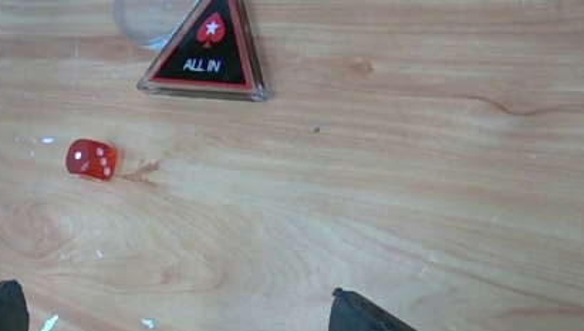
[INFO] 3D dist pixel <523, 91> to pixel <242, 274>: 12.2 centimeters
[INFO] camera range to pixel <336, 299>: 14.2 centimeters
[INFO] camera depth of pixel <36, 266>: 30.1 centimeters
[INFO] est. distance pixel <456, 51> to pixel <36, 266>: 22.3 centimeters
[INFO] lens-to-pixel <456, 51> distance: 23.5 centimeters
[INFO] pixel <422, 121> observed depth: 23.3 centimeters
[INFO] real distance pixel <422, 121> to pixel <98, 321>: 16.9 centimeters
